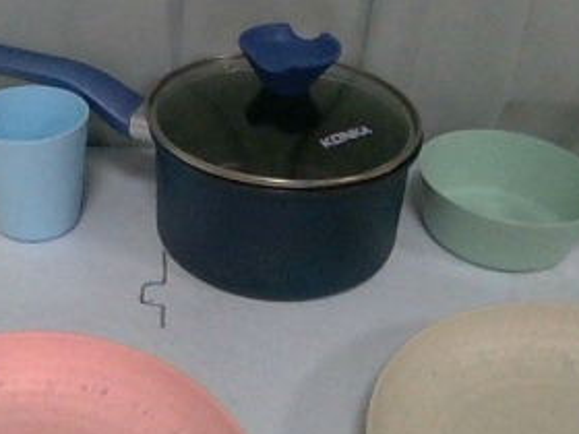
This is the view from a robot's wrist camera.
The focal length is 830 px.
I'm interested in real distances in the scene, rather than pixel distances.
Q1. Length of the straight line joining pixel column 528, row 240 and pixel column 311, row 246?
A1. Around 0.145 metres, point to point.

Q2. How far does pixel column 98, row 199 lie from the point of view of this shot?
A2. 0.582 metres or so.

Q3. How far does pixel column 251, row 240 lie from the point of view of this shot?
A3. Pixel column 251, row 240 sits about 0.483 metres away.

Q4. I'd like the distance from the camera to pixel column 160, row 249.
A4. Maybe 0.543 metres.

